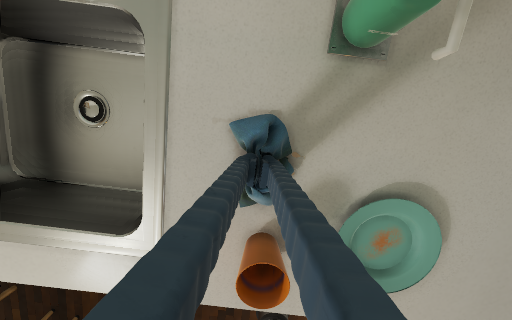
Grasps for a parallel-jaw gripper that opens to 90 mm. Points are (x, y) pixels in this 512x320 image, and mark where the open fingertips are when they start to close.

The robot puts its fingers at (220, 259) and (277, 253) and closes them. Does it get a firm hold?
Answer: No

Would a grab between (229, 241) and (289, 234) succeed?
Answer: No

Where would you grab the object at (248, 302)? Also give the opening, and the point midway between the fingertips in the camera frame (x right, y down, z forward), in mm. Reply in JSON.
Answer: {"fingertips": [[233, 270], [291, 269]], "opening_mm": 90, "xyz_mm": [10, 169, 291]}

